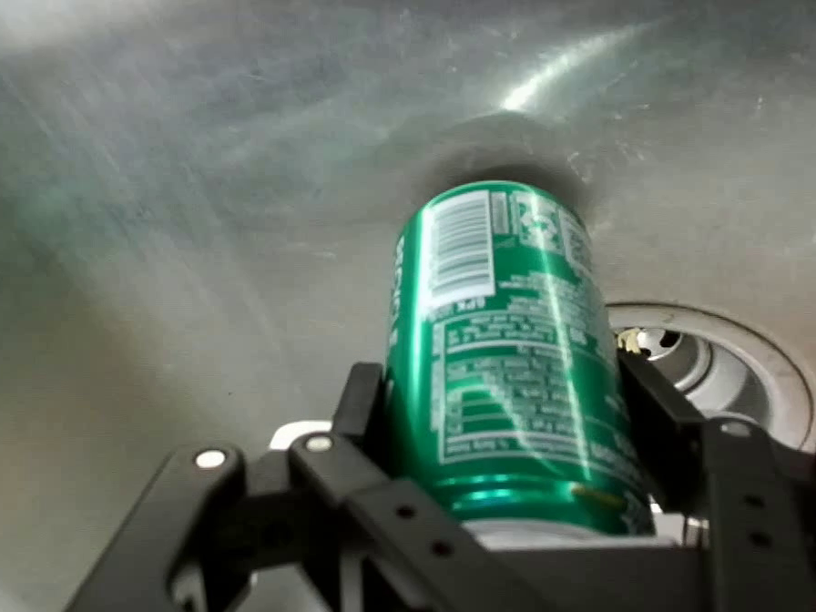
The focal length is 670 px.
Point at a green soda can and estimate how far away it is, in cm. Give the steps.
Pixel: (504, 300)
Edge pixels: (386, 398), (615, 345)
Size in the image = sqrt((615 - 386)^2 + (398 - 345)^2) = 235 px
Physical size: about 5.3 cm
Distance = focal length * physical size / size in the image = 670 * 5.3 / 235 = 15.1 cm
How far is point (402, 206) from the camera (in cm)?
20.6
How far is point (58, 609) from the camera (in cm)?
20.6
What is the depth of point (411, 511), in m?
0.10
